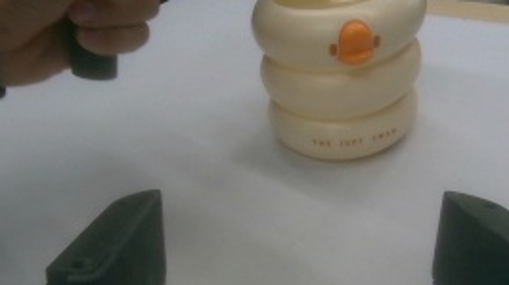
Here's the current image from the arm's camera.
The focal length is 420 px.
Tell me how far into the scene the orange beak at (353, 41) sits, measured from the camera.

About 21.5 centimeters from the camera.

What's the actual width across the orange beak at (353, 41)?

About 2.0 centimeters across.

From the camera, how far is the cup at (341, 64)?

Somewhere near 22.7 centimeters.

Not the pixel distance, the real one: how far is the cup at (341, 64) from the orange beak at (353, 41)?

Just about 1.5 centimeters.

